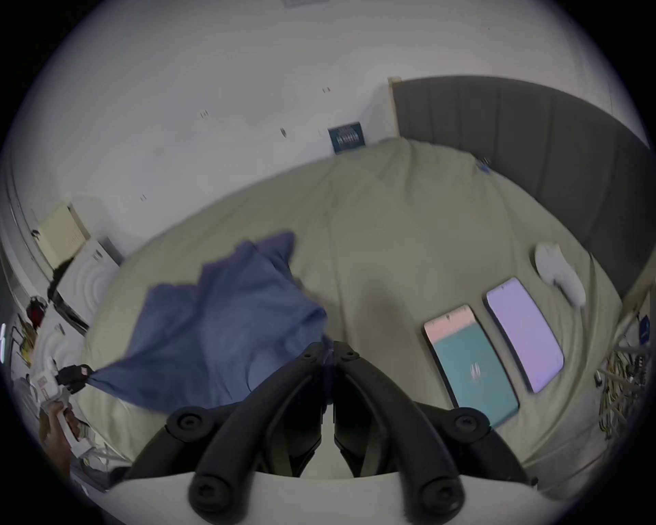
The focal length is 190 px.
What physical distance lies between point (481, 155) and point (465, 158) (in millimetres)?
54

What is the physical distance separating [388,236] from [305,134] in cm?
84.0

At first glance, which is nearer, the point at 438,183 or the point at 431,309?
the point at 431,309

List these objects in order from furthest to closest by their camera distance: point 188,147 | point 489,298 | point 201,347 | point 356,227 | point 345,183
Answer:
point 188,147 > point 345,183 > point 356,227 > point 201,347 > point 489,298

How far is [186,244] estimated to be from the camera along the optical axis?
0.588 m

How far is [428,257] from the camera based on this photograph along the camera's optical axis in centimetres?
28.1

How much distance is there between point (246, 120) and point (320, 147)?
0.422m

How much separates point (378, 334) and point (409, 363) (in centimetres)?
5.4

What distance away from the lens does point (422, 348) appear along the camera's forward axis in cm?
20.1

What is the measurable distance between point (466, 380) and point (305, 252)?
1.076 feet

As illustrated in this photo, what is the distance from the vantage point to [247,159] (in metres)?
0.878

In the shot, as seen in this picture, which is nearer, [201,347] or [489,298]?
[489,298]

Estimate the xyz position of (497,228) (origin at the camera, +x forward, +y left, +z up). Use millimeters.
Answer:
(266, -315, 64)

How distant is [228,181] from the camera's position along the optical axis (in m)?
0.924

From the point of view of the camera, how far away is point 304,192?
560 mm

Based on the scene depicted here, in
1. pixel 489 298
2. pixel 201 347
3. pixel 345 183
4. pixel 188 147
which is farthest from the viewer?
pixel 188 147

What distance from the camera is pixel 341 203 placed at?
45.0cm

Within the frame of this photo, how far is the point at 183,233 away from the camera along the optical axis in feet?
2.303

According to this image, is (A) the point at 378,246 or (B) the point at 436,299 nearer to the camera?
(B) the point at 436,299

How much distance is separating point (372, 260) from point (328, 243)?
9.6 cm

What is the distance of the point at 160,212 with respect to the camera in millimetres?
896

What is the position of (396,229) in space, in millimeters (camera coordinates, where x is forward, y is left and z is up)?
(340, -125, 61)

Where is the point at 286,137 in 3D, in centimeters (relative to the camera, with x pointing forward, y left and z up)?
(85.0, 21.3, 64.6)
